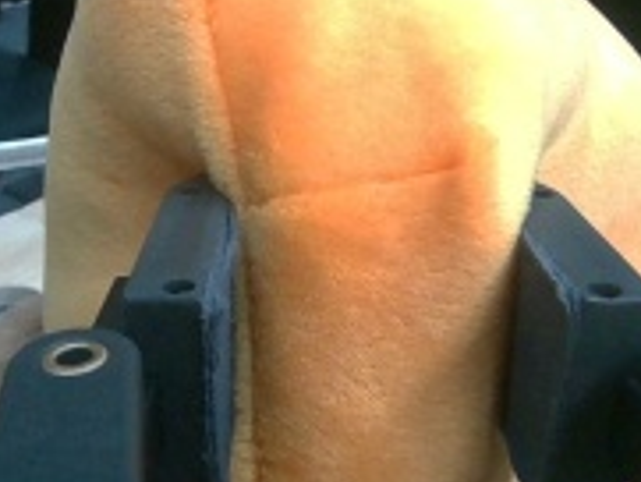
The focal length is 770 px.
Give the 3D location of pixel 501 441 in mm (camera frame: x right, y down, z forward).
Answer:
(21, 24, 94)

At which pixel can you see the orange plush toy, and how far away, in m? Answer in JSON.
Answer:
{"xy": [370, 246], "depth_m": 0.087}

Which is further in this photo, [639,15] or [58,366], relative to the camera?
[639,15]

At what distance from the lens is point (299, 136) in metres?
0.088

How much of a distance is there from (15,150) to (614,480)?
236mm

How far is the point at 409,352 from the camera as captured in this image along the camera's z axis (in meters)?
0.088

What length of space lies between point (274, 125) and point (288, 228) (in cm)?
1.2

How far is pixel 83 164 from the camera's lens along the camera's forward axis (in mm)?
98

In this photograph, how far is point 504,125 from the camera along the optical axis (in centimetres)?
9.1

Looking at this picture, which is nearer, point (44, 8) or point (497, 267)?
point (497, 267)

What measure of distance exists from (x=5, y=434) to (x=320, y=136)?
4.6 cm

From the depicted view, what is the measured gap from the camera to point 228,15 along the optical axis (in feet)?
0.290

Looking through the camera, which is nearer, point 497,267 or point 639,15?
point 497,267

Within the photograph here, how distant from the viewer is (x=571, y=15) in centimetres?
11.7

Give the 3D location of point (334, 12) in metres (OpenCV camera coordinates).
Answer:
(0.002, -0.027, 0.091)

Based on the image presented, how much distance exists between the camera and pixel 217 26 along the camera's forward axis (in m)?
0.088

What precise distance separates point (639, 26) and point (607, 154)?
3.728 feet

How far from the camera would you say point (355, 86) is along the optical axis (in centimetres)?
8.9
